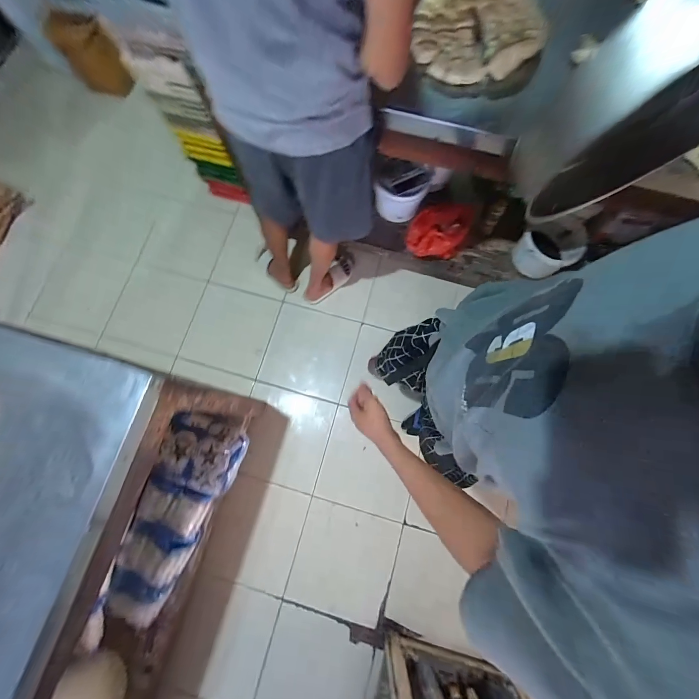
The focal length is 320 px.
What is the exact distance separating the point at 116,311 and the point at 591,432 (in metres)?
1.868

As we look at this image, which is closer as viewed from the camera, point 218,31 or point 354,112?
point 218,31

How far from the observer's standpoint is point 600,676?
0.175m

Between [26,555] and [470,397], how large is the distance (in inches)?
33.78

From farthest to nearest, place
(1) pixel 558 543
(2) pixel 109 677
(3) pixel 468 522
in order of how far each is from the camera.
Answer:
(2) pixel 109 677, (3) pixel 468 522, (1) pixel 558 543

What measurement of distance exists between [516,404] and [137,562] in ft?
4.326

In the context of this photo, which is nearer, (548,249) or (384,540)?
(548,249)

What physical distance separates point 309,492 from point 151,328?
3.609 ft

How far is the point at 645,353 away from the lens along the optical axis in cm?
20.0

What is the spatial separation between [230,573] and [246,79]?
5.275 feet

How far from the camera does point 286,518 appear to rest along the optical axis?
1.383 meters

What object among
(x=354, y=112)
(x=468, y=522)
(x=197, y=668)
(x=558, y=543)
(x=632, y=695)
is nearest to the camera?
(x=632, y=695)

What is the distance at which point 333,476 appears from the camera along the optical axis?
141.3 centimetres

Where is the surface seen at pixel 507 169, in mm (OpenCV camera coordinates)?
(419, -478, 854)

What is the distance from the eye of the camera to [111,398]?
651 millimetres

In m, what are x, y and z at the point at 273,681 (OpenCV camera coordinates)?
(-0.322, 1.401, 1.359)

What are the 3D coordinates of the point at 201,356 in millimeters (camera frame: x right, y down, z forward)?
(-679, 31, 1483)

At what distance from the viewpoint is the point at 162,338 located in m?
1.601

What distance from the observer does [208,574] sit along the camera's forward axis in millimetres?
1274

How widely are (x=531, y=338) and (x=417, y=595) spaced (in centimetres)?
141.9

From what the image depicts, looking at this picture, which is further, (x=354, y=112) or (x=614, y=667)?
(x=354, y=112)

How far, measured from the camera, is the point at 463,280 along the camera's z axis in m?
1.514

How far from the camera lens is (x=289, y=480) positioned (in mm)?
1396
